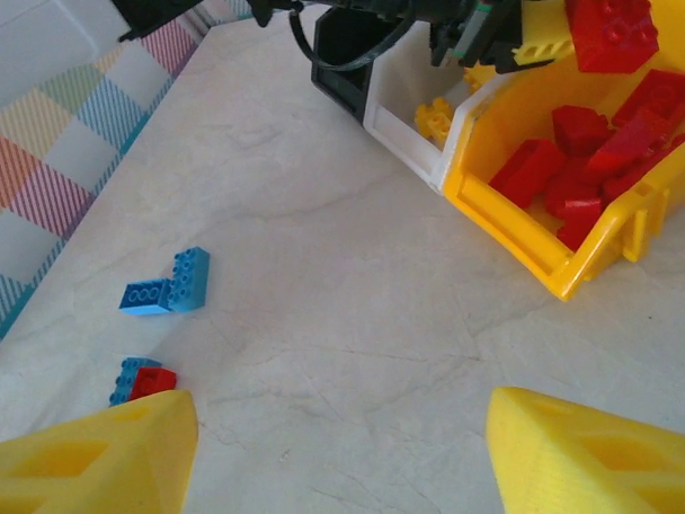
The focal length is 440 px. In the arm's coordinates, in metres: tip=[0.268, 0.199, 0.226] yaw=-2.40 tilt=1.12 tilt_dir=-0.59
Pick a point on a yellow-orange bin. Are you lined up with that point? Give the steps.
Yellow-orange bin: pixel (512, 116)
Going straight down, the gripper lands at: (510, 495)
Error right in the image ≈ 0.062 m
Error up in the image ≈ 0.221 m
Image right, in the arm's axes = (cos(yaw), sin(yaw)) = (cos(-2.40), sin(-2.40)) = (-0.737, -0.675)
Image up, in the arm's axes = (-sin(yaw), cos(yaw)) = (0.675, -0.737)
Move = error right × image right + error up × image up = 0.062 × (-0.737, -0.675) + 0.221 × (0.675, -0.737) = (0.103, -0.205) m
New position = tip + move = (0.268, 0.199) + (0.103, -0.205) = (0.371, -0.006) m
Length of the move = √(0.103² + (-0.205)²) = 0.229 m
Lined up (within 0.02 m)? 0.229 ≥ 0.02, so no
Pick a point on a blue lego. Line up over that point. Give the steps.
Blue lego: pixel (147, 297)
Going straight down, the gripper lands at: (510, 495)
Error right in the image ≈ -0.323 m
Error up in the image ≈ 0.198 m
Image right, in the arm's axes = (cos(yaw), sin(yaw)) = (cos(-2.40), sin(-2.40)) = (-0.737, -0.675)
Image up, in the arm's axes = (-sin(yaw), cos(yaw)) = (0.675, -0.737)
Move = error right × image right + error up × image up = -0.323 × (-0.737, -0.675) + 0.198 × (0.675, -0.737) = (0.372, 0.072) m
New position = tip + move = (0.268, 0.199) + (0.372, 0.072) = (0.640, 0.271) m
Length of the move = √(0.372² + 0.072²) = 0.379 m
Already lined up (within 0.02 m)? 0.379 ≥ 0.02, so no
